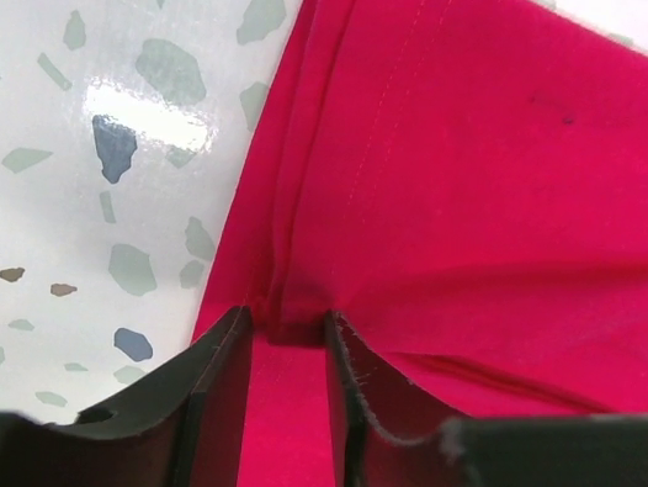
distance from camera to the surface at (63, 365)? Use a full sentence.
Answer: The surface at (63, 365) sits 6.9 inches from the camera.
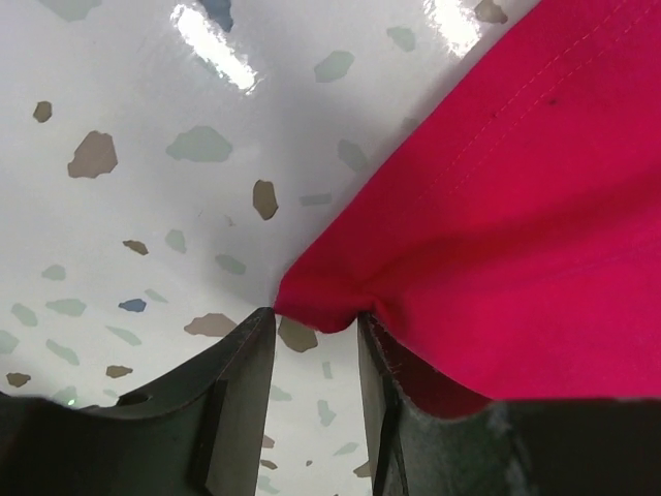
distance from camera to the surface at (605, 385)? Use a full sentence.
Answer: The surface at (605, 385) sits 6.6 inches from the camera.
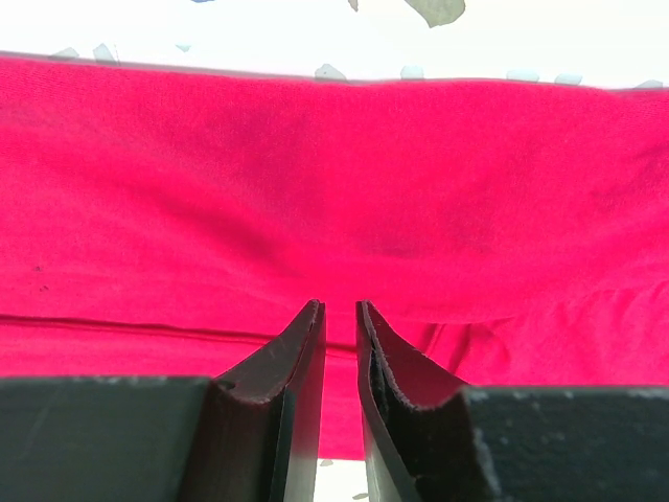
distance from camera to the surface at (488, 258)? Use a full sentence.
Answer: The surface at (488, 258) sits 7.1 inches from the camera.
